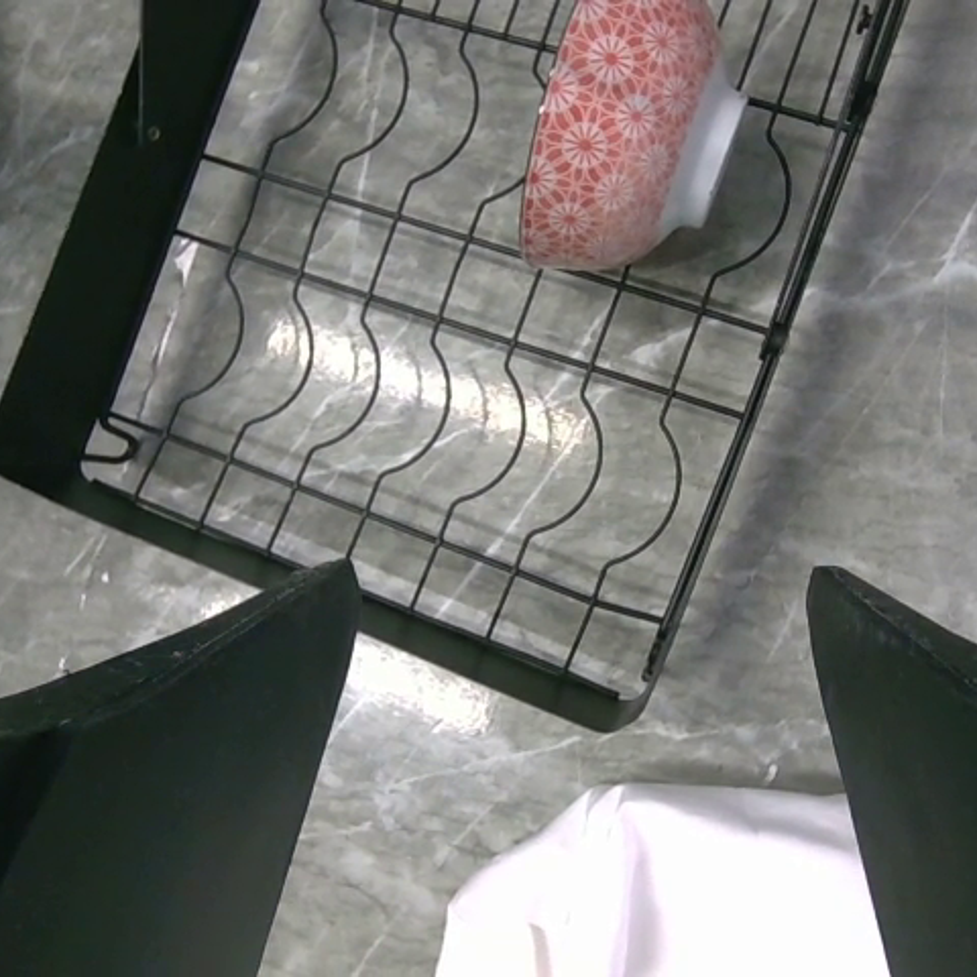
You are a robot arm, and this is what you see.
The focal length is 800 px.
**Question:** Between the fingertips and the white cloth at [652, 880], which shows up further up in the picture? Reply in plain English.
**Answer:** The fingertips are further up in the picture.

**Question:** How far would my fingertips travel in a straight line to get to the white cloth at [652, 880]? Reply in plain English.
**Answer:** roughly 22.3 cm

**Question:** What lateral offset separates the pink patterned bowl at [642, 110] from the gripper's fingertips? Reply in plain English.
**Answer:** Just about 1.5 cm to the right.

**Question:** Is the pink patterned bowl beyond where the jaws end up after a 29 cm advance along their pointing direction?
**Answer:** No

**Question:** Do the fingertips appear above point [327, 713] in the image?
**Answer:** Yes.

